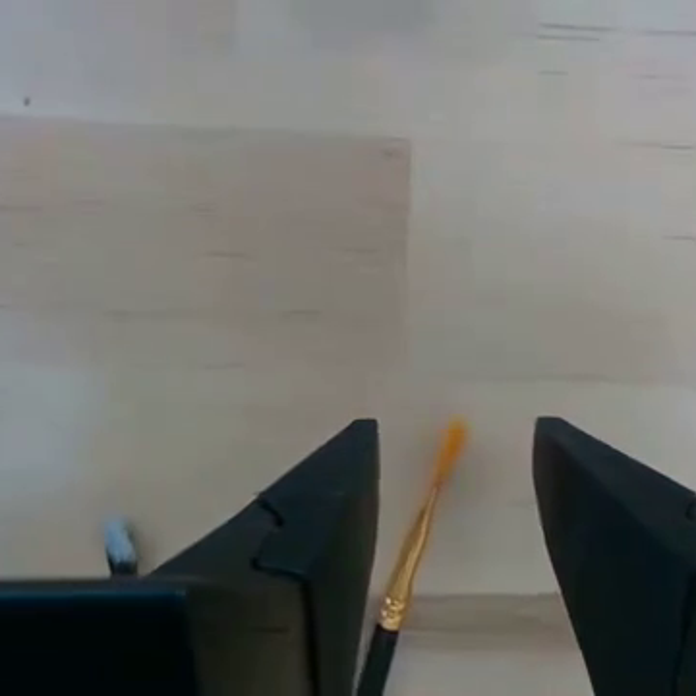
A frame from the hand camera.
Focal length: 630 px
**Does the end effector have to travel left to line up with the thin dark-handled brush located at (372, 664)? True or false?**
true

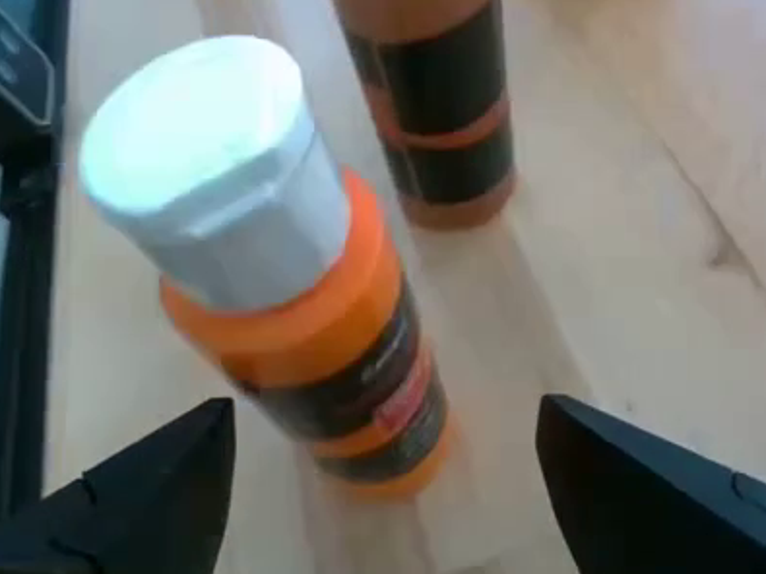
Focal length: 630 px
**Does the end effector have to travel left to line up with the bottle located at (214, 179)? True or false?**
true

